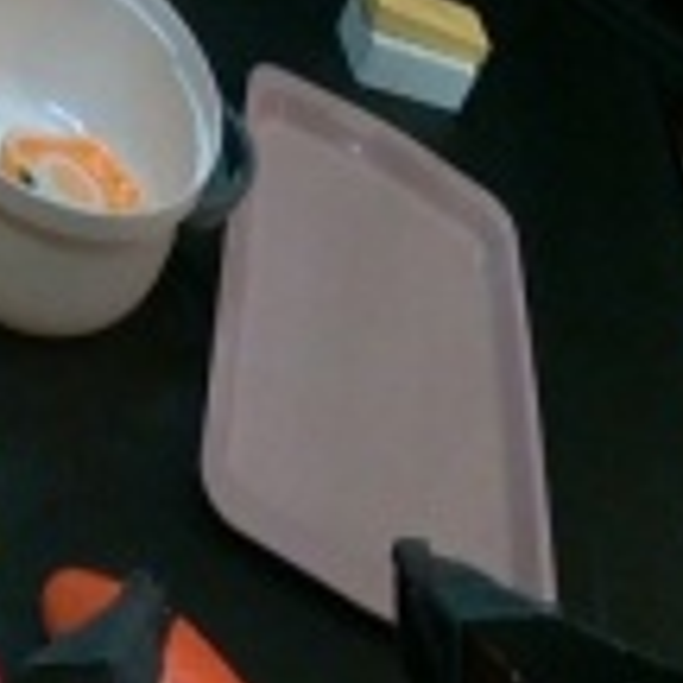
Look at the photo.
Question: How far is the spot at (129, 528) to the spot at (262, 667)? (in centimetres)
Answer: 5.3 centimetres

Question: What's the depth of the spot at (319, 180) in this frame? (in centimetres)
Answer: 44.9 centimetres

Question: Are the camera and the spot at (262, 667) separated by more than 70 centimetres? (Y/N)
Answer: N

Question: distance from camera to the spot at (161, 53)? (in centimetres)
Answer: 36.4 centimetres

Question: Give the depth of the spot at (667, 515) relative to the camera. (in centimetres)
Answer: 45.3 centimetres

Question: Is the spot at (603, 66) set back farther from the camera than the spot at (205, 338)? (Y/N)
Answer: Y

